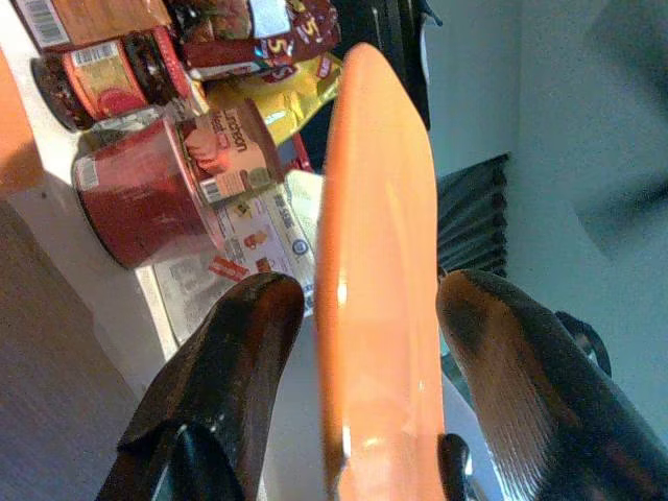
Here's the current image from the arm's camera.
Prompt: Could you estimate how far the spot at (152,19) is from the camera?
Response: Approx. 350 mm

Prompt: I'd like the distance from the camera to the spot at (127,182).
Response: Approx. 318 mm

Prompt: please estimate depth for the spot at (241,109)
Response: Approx. 394 mm

